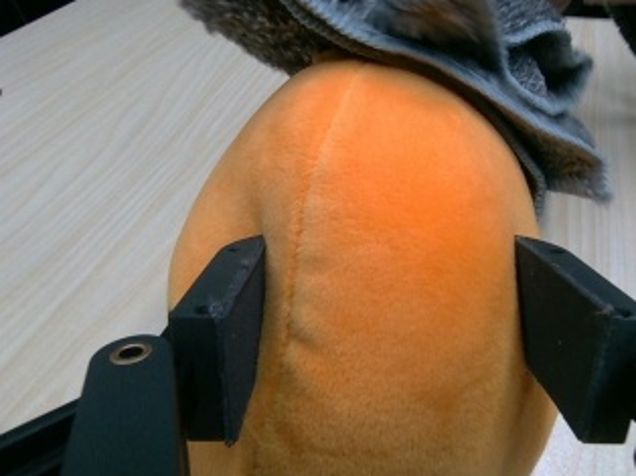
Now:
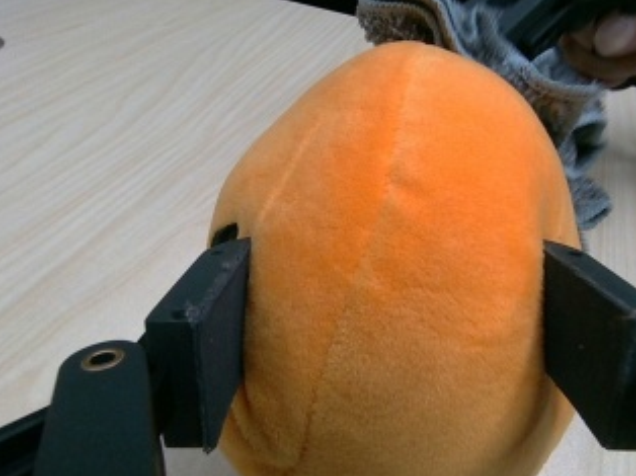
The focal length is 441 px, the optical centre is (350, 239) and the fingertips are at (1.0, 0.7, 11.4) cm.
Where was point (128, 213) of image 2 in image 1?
[129, 234]
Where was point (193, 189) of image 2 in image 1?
[186, 201]
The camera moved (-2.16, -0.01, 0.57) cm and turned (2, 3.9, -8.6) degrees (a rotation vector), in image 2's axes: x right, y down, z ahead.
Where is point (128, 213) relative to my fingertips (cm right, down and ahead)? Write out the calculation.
Match in image 1: (129, 234)
Lens distortion: small
Corrected for the turn = (129, 234) rotated by (-2, -3.9, 8.6) degrees = (93, 213)
Disparity in x = 93 - 128 = -35 px
Pixels from centre = 93 - 350 = -257 px
Depth = (focal length * move right - pixels from centre * move ahead) / disparity = (441 * (-2.16) - (-257) * 0.57) / (-35) = (-952.56 - (-146.49)) / (-35) = -806.07 / (-35) = 23.0 cm
Right of the camera = (x - centre x) * depth / focal length = (128 - 350) * 23.0 / 441 = -11.6 cm
Down from the camera = (y - centre y) * depth / focal length = (213 - 239) * 23.0 / 441 = -1.4 cm
From the fingertips = (right, down, depth) - fingertips = (-11.6, -1.4, 23.0) - (1.0, 0.7, 11.4) = (-12.6, -2.1, 11.6) cm
If I closed now, would that point be between the fingertips? no
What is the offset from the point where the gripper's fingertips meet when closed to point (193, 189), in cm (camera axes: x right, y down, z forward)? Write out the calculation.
Match in image 1: (186, 201)
Lens distortion: small
Corrected for the turn = (186, 201) rotated by (-2, -3.9, 8.6) degrees = (158, 189)
Disparity in x = 158 - 193 = -35 px
Pixels from centre = 158 - 350 = -192 px
Depth = (focal length * move right - pixels from centre * move ahead) / disparity = (441 * (-2.16) - (-192) * 0.57) / (-35) = (-952.56 - (-109.44)) / (-35) = -843.12 / (-35) = 24.1 cm
Right of the camera = (x - centre x) * depth / focal length = (193 - 350) * 24.1 / 441 = -8.6 cm
Down from the camera = (y - centre y) * depth / focal length = (189 - 239) * 24.1 / 441 = -2.7 cm
From the fingertips = (right, down, depth) - fingertips = (-8.6, -2.7, 24.1) - (1.0, 0.7, 11.4) = (-9.6, -3.4, 12.7) cm
If I closed now, would that point be between the fingertips? no
